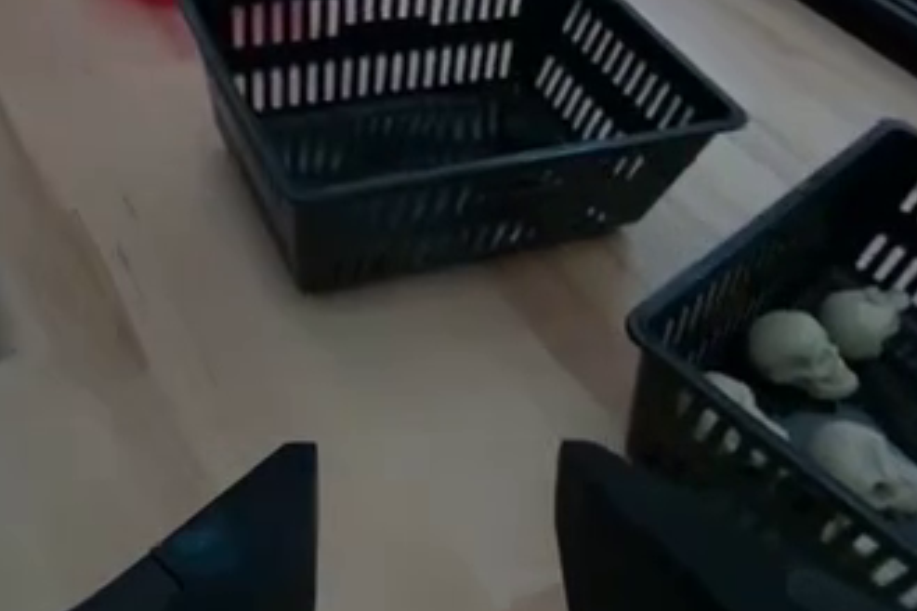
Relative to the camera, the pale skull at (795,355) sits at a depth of 266 mm.
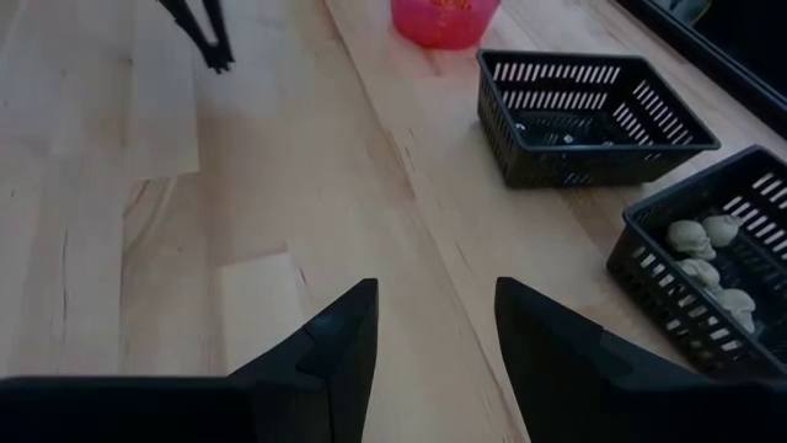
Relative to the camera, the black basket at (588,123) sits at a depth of 354 mm.
